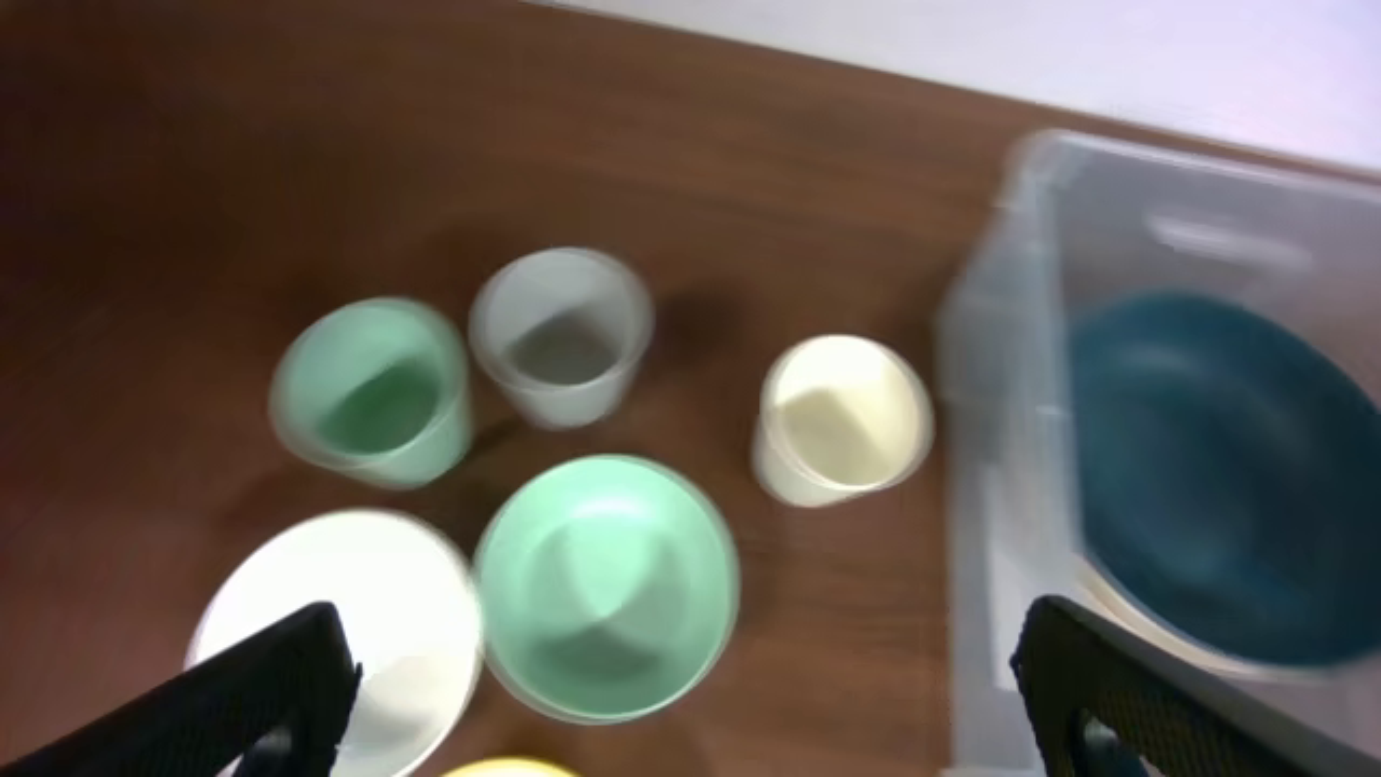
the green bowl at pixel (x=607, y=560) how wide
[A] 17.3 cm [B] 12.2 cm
B
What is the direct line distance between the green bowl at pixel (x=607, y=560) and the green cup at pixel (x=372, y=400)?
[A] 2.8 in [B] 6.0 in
B
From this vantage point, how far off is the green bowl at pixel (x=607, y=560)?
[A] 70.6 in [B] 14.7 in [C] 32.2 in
B
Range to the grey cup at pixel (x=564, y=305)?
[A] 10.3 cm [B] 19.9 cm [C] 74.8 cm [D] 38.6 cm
D
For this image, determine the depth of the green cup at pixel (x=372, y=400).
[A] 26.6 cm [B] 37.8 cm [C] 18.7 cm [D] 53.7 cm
B
